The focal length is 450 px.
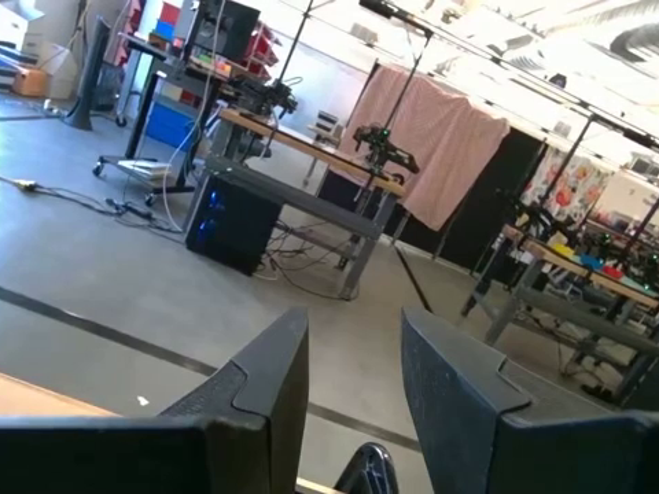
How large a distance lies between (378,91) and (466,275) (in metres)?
2.346

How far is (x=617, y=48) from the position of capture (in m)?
4.047

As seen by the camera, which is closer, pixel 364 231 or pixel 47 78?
pixel 364 231

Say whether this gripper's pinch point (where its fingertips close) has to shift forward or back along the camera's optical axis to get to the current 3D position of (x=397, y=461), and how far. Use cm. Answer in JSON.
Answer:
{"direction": "forward", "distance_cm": 164.7}

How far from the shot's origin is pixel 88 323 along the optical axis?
69.84 inches

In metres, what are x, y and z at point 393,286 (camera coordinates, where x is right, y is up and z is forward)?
(0.551, -0.340, 3.890)

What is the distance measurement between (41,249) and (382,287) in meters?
2.463

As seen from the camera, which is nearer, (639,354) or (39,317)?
(39,317)

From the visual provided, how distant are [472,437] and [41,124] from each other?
4.884 meters

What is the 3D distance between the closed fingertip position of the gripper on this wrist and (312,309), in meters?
2.669

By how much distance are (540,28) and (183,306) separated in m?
4.431

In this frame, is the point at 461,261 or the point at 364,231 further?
the point at 461,261

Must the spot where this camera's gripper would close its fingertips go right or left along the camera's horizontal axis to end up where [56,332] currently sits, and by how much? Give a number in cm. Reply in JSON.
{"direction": "left", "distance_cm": 104.2}

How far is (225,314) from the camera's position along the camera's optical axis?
2.265 metres

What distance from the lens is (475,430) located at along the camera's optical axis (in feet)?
0.221

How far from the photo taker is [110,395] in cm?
147.1

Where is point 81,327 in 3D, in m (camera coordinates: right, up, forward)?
(-0.986, -0.319, 1.729)

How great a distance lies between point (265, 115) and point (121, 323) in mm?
1703

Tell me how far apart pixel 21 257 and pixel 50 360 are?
29.65 inches

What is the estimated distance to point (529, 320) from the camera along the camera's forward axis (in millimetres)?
3585

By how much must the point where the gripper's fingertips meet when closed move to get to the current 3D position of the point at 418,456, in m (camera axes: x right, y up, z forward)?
(0.359, -0.849, 1.731)

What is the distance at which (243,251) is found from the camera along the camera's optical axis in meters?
2.836

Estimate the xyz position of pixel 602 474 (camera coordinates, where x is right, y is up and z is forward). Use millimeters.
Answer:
(26, -22, 42)

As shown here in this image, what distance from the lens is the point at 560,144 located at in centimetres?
482.5

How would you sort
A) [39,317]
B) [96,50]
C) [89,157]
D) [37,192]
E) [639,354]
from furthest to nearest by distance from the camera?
[96,50]
[89,157]
[639,354]
[37,192]
[39,317]

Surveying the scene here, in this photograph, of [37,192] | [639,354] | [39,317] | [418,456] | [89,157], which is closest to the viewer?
[39,317]

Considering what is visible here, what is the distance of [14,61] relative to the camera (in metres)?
4.391
